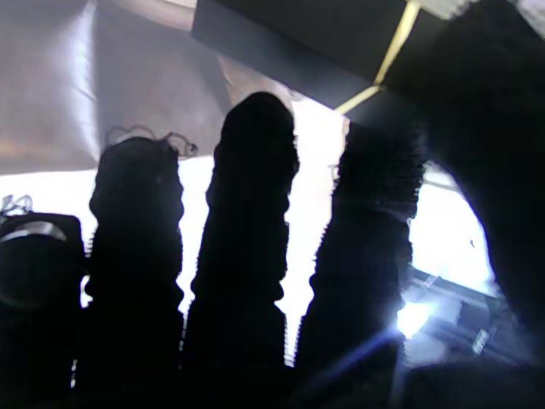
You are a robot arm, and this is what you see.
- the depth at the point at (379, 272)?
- 11.5 centimeters
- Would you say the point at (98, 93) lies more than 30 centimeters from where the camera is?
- Yes
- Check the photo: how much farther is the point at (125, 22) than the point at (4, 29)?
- 12.1 centimeters
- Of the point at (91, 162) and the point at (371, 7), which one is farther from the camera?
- The point at (91, 162)
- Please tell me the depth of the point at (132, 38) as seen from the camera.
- 49.6 centimeters
